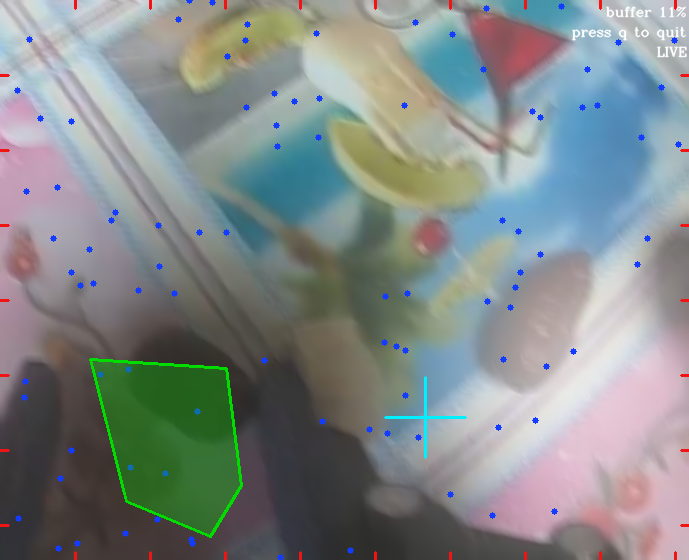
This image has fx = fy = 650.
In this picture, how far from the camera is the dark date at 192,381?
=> Approximately 126 millimeters
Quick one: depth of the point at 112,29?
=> Approximately 162 millimeters
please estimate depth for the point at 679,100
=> Approximately 165 millimeters
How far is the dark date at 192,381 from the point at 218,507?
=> Approximately 26 millimeters
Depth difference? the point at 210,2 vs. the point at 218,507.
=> Approximately 45 millimeters
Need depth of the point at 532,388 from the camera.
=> Approximately 129 millimeters
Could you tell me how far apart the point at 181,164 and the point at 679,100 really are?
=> Approximately 141 millimeters
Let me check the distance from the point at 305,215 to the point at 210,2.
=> Approximately 72 millimeters
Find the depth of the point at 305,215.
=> Approximately 146 millimeters
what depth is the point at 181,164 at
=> Approximately 149 millimeters
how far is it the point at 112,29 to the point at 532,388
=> Approximately 142 millimeters
